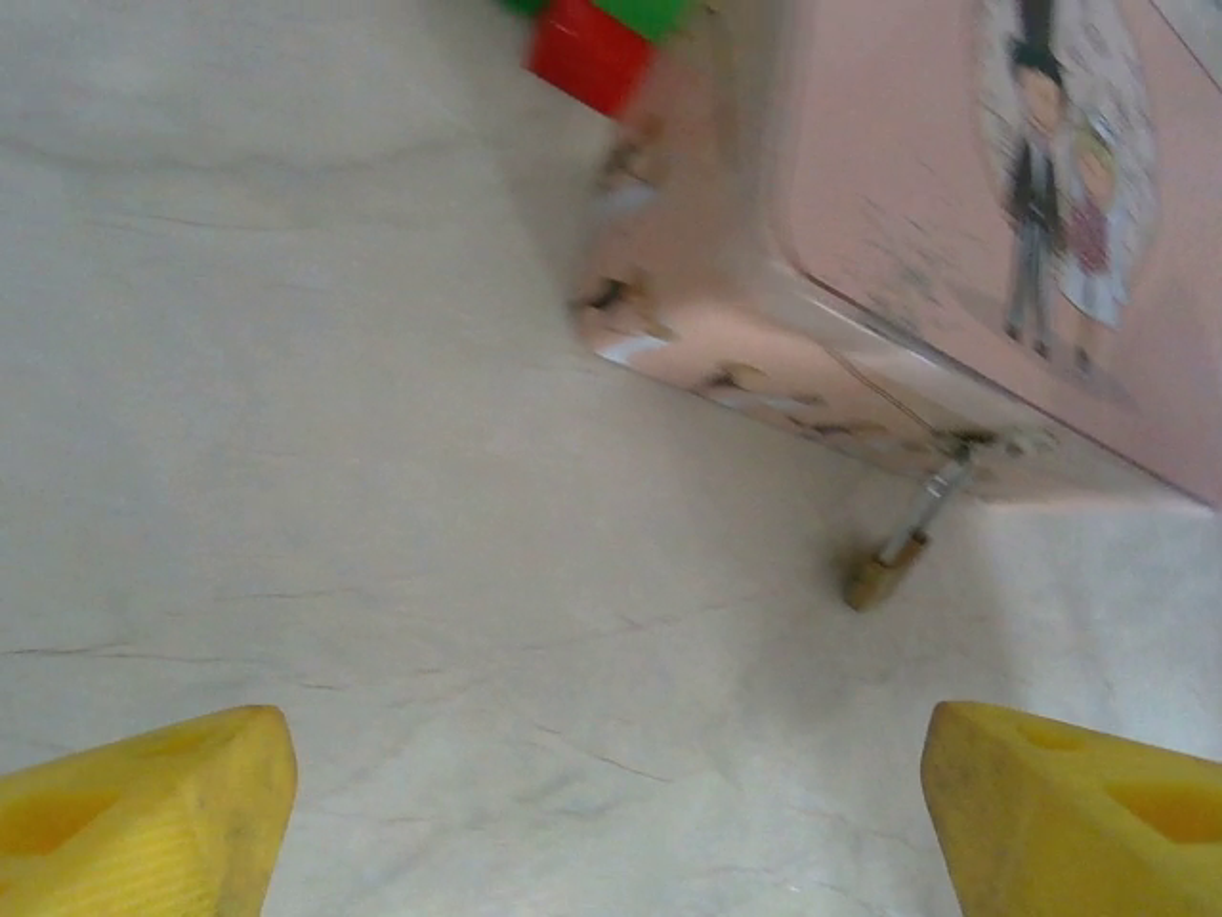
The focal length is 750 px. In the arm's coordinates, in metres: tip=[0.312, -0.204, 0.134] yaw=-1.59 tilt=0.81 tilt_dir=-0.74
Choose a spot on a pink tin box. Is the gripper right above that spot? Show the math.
Pink tin box: at (898, 251)
Going straight down, the gripper lands at: (342, 649)
Error right in the picture ≈ 0.102 m
Error up in the picture ≈ 0.096 m
Picture right, in the arm's axes = (cos(yaw), sin(yaw)) = (cos(-1.59), sin(-1.59)) = (-0.019, -1.000)
Picture up, in the arm's axes = (-sin(yaw), cos(yaw)) = (1.000, -0.019)
Move = error right * picture right + error up * picture up = 0.102 * (-0.019, -1.000) + 0.096 * (1.000, -0.019) = (0.094, -0.104) m
Goal = tip + move = (0.312, -0.204) + (0.094, -0.104) = (0.406, -0.308) m
Length of the move = sqrt(0.094^2 + (-0.104)^2) = 0.140 m
Lined up (within 0.02 m)? 0.140 >= 0.02, so no
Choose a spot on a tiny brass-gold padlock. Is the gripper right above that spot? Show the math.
Tiny brass-gold padlock: at (879, 570)
Going straight down, the gripper lands at: (342, 649)
Error right in the picture ≈ 0.179 m
Error up in the picture ≈ 0.017 m
Picture right, in the arm's axes = (cos(yaw), sin(yaw)) = (cos(-1.59), sin(-1.59)) = (-0.019, -1.000)
Picture up, in the arm's axes = (-sin(yaw), cos(yaw)) = (1.000, -0.019)
Move = error right * picture right + error up * picture up = 0.179 * (-0.019, -1.000) + 0.017 * (1.000, -0.019) = (0.014, -0.179) m
Goal = tip + move = (0.312, -0.204) + (0.014, -0.179) = (0.326, -0.383) m
Length of the move = sqrt(0.014^2 + (-0.179)^2) = 0.180 m
Lined up (within 0.02 m)? 0.180 >= 0.02, so no
